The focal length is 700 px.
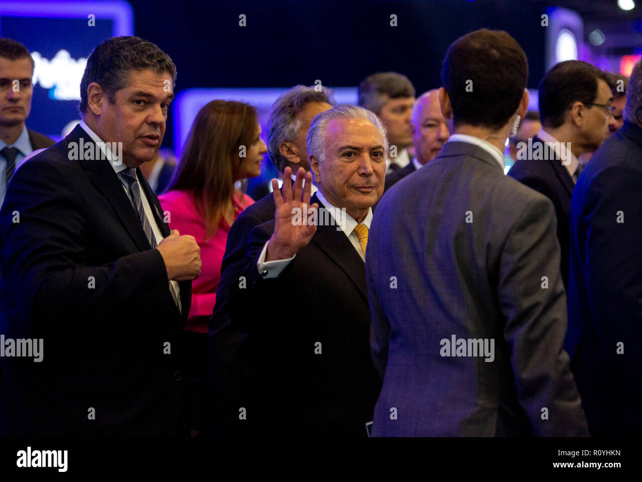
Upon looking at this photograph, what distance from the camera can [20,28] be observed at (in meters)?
5.45

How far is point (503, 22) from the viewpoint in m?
7.07

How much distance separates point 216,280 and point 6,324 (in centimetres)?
110

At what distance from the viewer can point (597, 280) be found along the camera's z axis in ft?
6.62

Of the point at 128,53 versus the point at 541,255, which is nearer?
the point at 541,255

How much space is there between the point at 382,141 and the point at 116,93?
0.86 metres

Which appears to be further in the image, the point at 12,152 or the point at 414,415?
the point at 12,152

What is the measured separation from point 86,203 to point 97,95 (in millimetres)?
367

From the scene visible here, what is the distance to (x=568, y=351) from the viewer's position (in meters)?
2.34

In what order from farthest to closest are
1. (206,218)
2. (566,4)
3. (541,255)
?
(566,4), (206,218), (541,255)

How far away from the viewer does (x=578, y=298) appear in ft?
7.52

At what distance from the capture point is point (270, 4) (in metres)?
6.64

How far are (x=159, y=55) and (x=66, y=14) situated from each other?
12.6 ft

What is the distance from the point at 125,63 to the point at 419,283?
3.56ft

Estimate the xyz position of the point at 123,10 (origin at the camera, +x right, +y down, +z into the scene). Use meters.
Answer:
(-1.62, -1.88, 5.74)

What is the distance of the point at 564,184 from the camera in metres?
2.84

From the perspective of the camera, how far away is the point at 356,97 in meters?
6.77

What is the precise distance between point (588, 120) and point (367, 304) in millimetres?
1552

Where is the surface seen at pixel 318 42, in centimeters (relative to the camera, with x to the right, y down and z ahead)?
(-2, -192, 679)

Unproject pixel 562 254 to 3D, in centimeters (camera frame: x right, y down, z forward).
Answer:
(94, 5, 273)

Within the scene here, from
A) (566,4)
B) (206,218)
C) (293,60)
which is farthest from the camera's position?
(566,4)

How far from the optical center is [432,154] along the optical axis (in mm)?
4158
